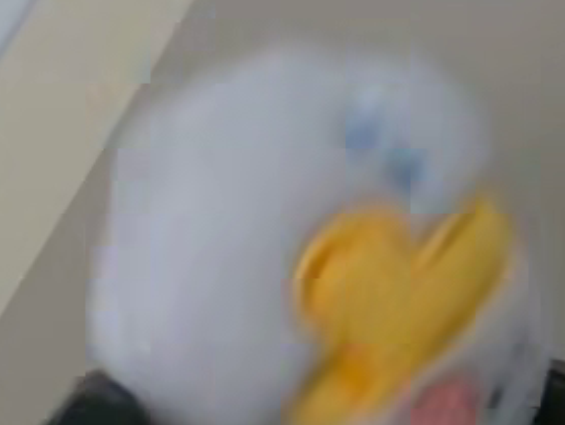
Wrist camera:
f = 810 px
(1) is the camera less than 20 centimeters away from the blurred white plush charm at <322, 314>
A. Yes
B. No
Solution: A
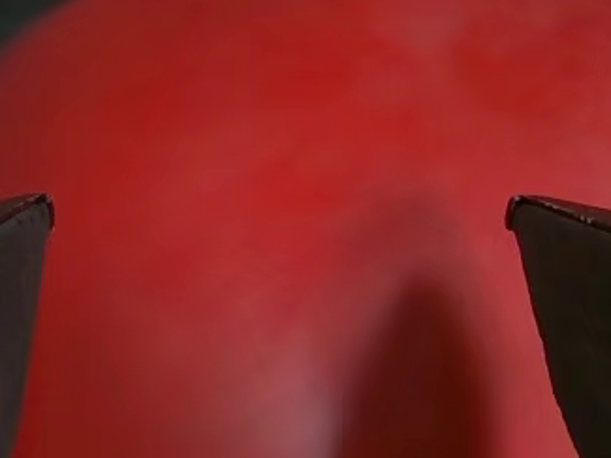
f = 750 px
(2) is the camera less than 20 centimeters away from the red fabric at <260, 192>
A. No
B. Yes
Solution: B
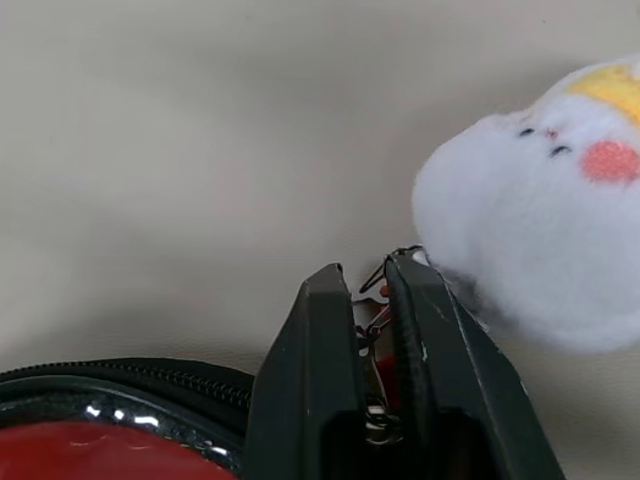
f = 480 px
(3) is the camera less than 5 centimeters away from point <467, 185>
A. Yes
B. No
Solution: B
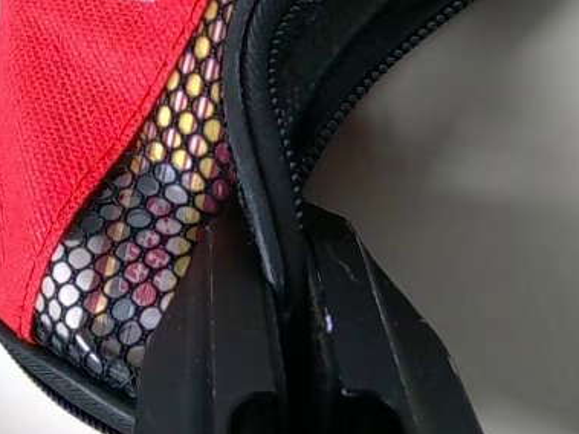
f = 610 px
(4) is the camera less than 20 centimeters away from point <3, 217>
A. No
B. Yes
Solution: B
